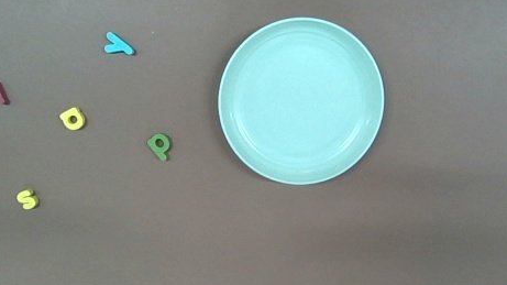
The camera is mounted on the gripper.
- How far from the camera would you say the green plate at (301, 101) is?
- roughly 0.528 metres
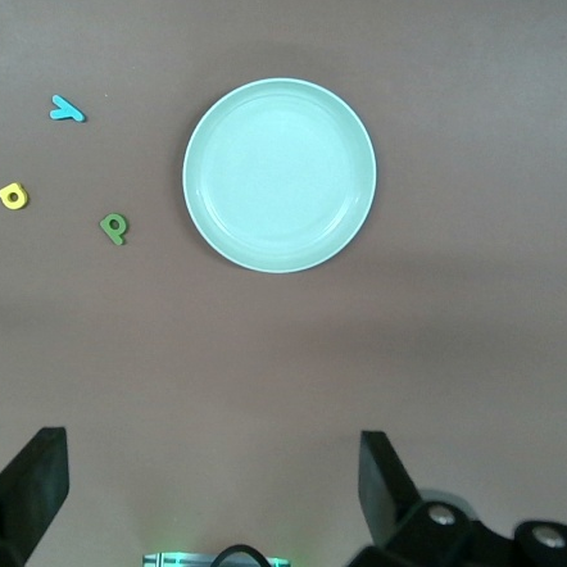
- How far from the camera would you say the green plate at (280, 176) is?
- roughly 0.528 metres
